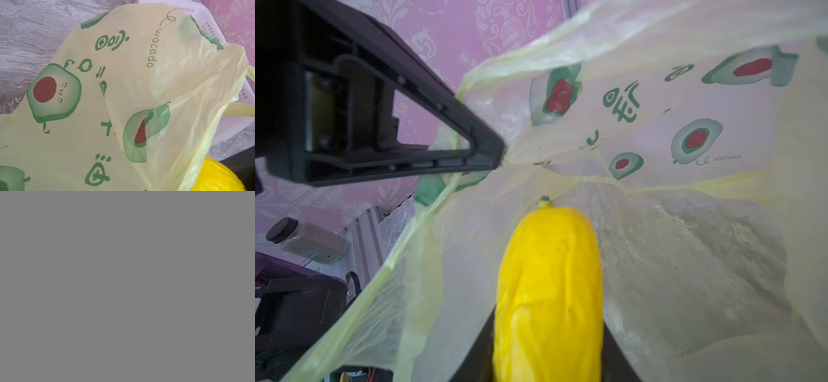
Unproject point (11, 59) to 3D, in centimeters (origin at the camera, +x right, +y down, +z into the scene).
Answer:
(-20.9, -5.9, 33.2)

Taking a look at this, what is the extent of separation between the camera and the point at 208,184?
112 mm

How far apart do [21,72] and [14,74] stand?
0.037ft

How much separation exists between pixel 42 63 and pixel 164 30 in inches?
11.35

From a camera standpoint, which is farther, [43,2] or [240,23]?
[240,23]

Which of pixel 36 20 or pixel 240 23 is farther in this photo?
pixel 240 23

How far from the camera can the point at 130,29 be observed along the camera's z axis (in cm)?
15.6

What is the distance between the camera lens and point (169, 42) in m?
0.129

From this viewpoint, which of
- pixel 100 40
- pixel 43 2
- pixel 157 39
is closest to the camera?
pixel 157 39

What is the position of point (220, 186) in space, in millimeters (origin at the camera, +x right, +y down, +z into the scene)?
(72, 66, 112)

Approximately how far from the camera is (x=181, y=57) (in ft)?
0.391

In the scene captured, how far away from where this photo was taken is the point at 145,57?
4.94 inches

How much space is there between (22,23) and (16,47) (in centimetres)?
5.7

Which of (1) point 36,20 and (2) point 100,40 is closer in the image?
(2) point 100,40

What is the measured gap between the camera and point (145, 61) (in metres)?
0.124

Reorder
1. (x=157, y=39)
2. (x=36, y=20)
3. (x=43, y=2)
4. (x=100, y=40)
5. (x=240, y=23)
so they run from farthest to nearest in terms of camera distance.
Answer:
(x=240, y=23)
(x=43, y=2)
(x=36, y=20)
(x=100, y=40)
(x=157, y=39)

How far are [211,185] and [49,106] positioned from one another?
6.66 inches

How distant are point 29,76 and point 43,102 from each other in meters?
0.172

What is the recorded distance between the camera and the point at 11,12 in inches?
14.59

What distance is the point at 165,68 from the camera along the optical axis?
11.5 cm

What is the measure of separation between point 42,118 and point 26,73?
0.186 m

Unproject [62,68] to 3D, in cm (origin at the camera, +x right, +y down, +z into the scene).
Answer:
(-7.2, -2.8, 19.6)

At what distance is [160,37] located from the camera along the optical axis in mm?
133
